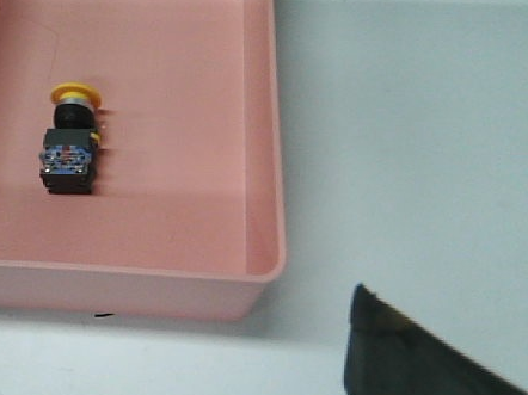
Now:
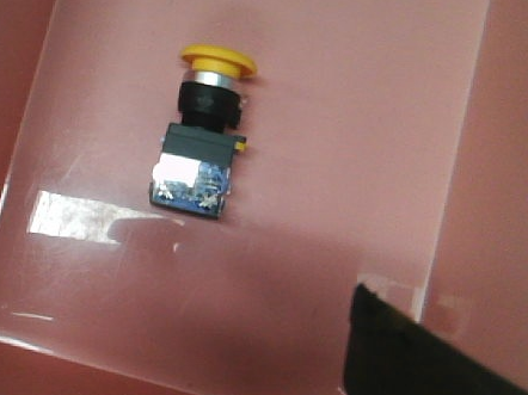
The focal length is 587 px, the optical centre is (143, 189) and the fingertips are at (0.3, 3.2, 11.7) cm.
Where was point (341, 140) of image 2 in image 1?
[167, 135]
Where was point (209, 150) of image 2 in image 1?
[74, 138]
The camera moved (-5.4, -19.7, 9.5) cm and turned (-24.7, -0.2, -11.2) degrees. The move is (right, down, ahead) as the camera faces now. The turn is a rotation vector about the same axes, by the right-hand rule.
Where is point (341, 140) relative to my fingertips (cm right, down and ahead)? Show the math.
Match in image 1: (167, 135)
Lens distortion: small
Corrected for the turn = (167, 135) rotated by (24.7, 0.2, 11.2) degrees = (212, -140)
Parallax in y = -140 − 140 = -280 px
Pixels from centre = -140 − 189 = -329 px
Depth = (focal length × move down − pixels from centre × move ahead) / parallax = (587 × (-19.7) − (-329) × 9.5) / (-280) = (-11563.9 − (-3125.5)) / (-280) = -8438.4 / (-280) = 30.1 cm
Right of the camera = (x − centre x) × depth / focal length = (341 − 143) × 30.1 / 587 = 10.2 cm
Down from the camera = (y − centre y) × depth / focal length = (140 − 189) × 30.1 / 587 = -2.5 cm
From the fingertips = (right, down, depth) − fingertips = (10.2, -2.5, 30.1) − (0.3, 3.2, 11.7) = (9.9, -5.7, 18.4) cm
If I closed now, would that point be between the fingertips? no
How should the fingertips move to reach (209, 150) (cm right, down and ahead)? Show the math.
Match in image 1: (74, 138)
Lens distortion: small
Corrected for the turn = (74, 138) rotated by (24.7, 0.2, 11.2) degrees = (106, -159)
Parallax in y = -159 − 150 = -309 px
Pixels from centre = -159 − 189 = -348 px
Depth = (focal length × move down − pixels from centre × move ahead) / parallax = (587 × (-19.7) − (-348) × 9.5) / (-309) = (-11563.9 − (-3306)) / (-309) = -8257.9 / (-309) = 26.7 cm
Right of the camera = (x − centre x) × depth / focal length = (209 − 143) × 26.7 / 587 = 3.0 cm
Down from the camera = (y − centre y) × depth / focal length = (150 − 189) × 26.7 / 587 = -1.8 cm
From the fingertips = (right, down, depth) − fingertips = (3.0, -1.8, 26.7) − (0.3, 3.2, 11.7) = (2.7, -5.0, 15.0) cm
If I closed now, would that point be between the fingertips? no
